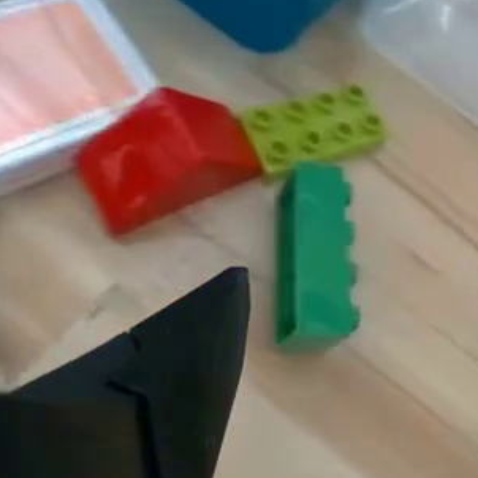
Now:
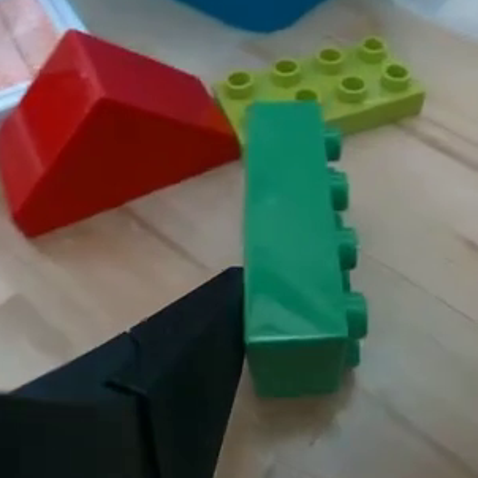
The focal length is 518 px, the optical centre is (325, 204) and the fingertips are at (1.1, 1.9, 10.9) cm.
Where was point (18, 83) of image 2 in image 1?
[95, 108]
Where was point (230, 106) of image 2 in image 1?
[256, 138]
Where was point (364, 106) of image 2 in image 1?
[349, 144]
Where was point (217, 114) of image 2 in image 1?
[249, 145]
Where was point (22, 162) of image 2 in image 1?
[117, 184]
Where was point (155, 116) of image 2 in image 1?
[225, 162]
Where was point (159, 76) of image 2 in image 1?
[219, 122]
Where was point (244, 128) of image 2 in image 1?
[269, 160]
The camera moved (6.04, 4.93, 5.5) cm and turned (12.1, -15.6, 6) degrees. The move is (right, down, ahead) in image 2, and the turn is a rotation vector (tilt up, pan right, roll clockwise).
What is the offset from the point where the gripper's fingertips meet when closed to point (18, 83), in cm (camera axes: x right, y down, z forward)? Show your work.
Same point in image 1: (95, 108)
Lens distortion: small
With the camera's turn undone = (95, 108) rotated by (-12.1, 15.6, -6) degrees = (249, 237)
Parallax in x = 249 - 18 = 231 px
Pixels from centre = 249 - 325 = -76 px
Depth = (focal length × move right - pixels from centre × move ahead) / parallax = (518 × 6.04 - (-76) × 5.5) / 231 = (3128.72 - (-418)) / 231 = 3546.72 / 231 = 15.4 cm
Right of the camera = (x - centre x) × depth / focal length = (18 - 325) × 15.4 / 518 = -9.1 cm
Down from the camera = (y - centre y) × depth / focal length = (83 - 204) × 15.4 / 518 = -3.6 cm
From the fingertips = (right, down, depth) - fingertips = (-9.1, -3.6, 15.4) - (1.1, 1.9, 10.9) = (-10.2, -5.5, 4.5) cm
Between the fingers? no
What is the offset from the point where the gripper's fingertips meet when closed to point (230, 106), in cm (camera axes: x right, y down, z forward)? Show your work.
Same point in image 1: (256, 138)
Lens distortion: small
With the camera's turn undone = (256, 138) rotated by (-12.1, 15.6, -6) degrees = (397, 248)
Parallax in x = 397 - 230 = 167 px
Pixels from centre = 397 - 325 = 72 px
Depth = (focal length × move right - pixels from centre × move ahead) / parallax = (518 × 6.04 - 72 × 5.5) / 167 = (3128.72 - 396) / 167 = 2732.72 / 167 = 16.4 cm
Right of the camera = (x - centre x) × depth / focal length = (230 - 325) × 16.4 / 518 = -3.0 cm
Down from the camera = (y - centre y) × depth / focal length = (106 - 204) × 16.4 / 518 = -3.1 cm
From the fingertips = (right, down, depth) - fingertips = (-3.0, -3.1, 16.4) - (1.1, 1.9, 10.9) = (-4.1, -5.0, 5.5) cm
Between the fingers? no
